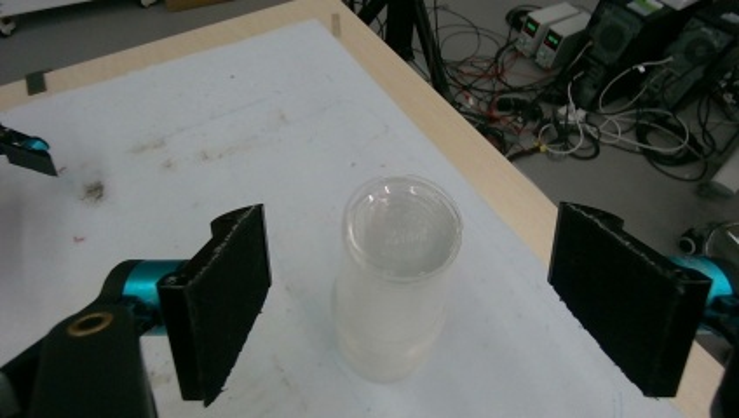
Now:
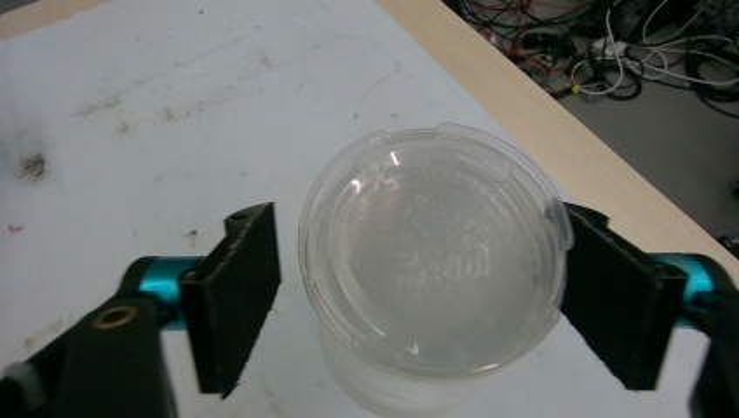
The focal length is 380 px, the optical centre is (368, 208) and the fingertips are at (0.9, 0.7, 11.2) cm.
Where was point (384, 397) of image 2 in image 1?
[372, 368]
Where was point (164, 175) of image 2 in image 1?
[200, 202]
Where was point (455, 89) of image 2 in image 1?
[429, 148]
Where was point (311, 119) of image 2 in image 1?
[318, 165]
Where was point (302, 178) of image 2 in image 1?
[310, 210]
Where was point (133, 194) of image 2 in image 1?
[175, 216]
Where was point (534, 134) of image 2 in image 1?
[489, 185]
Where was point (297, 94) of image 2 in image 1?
[307, 145]
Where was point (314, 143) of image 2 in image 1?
[320, 184]
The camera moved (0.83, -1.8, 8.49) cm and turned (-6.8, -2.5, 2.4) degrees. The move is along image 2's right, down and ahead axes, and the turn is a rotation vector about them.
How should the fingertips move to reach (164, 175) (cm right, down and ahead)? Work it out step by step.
Match in image 1: (200, 202)
Lens distortion: small
Corrected for the turn = (200, 202) rotated by (6.8, 2.5, -2.4) degrees = (217, 164)
Shift in x = 217 - 164 = 53 px
Pixels from centre = 217 - 368 = -151 px
Depth = (focal length * move right - pixels from centre * move ahead) / shift = (380 * 0.83 - (-151) * 8.49) / 53 = (315.4 - (-1281.99)) / 53 = 1597.39 / 53 = 30.1 cm
Right of the camera = (x - centre x) * depth / focal length = (164 - 368) * 30.1 / 380 = -16.2 cm
Down from the camera = (y - centre y) * depth / focal length = (175 - 208) * 30.1 / 380 = -2.6 cm
From the fingertips = (right, down, depth) - fingertips = (-16.2, -2.6, 30.1) - (0.9, 0.7, 11.2) = (-17.1, -3.3, 18.9) cm
Between the fingers? no
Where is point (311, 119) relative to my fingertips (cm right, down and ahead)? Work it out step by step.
Match in image 1: (318, 165)
Lens distortion: small
Corrected for the turn = (318, 165) rotated by (6.8, 2.5, -2.4) degrees = (331, 121)
Shift in x = 331 - 311 = 20 px
Pixels from centre = 331 - 368 = -37 px
Depth = (focal length * move right - pixels from centre * move ahead) / shift = (380 * 0.83 - (-37) * 8.49) / 20 = (315.4 - (-314.13)) / 20 = 629.53 / 20 = 31.5 cm
Right of the camera = (x - centre x) * depth / focal length = (311 - 368) * 31.5 / 380 = -4.7 cm
Down from the camera = (y - centre y) * depth / focal length = (119 - 208) * 31.5 / 380 = -7.4 cm
From the fingertips = (right, down, depth) - fingertips = (-4.7, -7.4, 31.5) - (0.9, 0.7, 11.2) = (-5.6, -8.1, 20.3) cm
Between the fingers? no
